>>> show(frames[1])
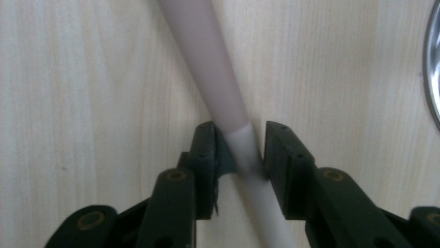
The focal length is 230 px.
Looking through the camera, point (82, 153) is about 0.11 metres away.
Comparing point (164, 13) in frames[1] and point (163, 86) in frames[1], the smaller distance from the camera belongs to point (164, 13) in frames[1].
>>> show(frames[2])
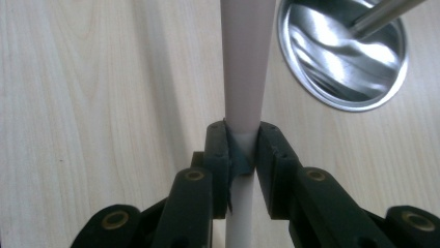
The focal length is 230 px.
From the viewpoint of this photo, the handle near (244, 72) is 0.07 metres away.
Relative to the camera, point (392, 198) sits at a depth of 0.22 metres.
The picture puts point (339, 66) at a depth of 0.21 metres.
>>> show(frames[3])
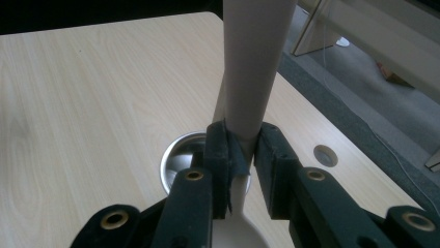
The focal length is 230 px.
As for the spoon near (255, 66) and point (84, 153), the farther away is point (84, 153).
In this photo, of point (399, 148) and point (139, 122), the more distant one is point (399, 148).
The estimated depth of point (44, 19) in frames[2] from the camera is 0.16 metres.
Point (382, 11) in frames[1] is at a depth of 0.12 metres.
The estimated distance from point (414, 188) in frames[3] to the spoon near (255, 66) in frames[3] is 1.81 metres.
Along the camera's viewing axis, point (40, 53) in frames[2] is 0.16 metres out.
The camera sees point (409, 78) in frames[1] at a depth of 0.13 metres.
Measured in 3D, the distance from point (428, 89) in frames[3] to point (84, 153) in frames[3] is 1.81 metres.
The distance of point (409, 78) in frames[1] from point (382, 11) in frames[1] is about 0.04 metres.
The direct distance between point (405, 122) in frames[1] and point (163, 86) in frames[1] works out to 0.14 metres.
